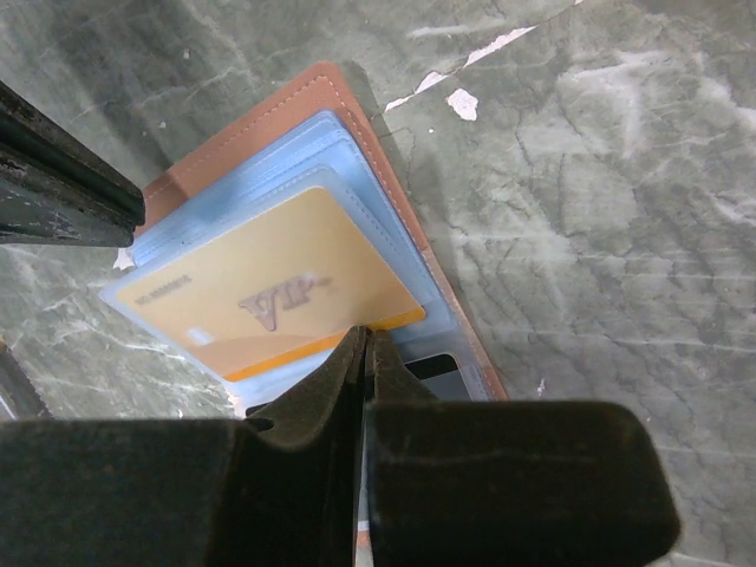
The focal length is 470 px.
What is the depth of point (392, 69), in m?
0.125
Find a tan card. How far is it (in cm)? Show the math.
Pixel: (266, 295)
Edges: (231, 231), (298, 358)
Size in the image = √((298 - 231)² + (358 - 231)²) = 144 px
Physical size ≈ 4.9 cm
Depth = focal length · physical size / size in the image = 470 · 4.9 / 144 = 16.0 cm
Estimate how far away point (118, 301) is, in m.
0.158
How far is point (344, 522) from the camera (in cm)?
7.2
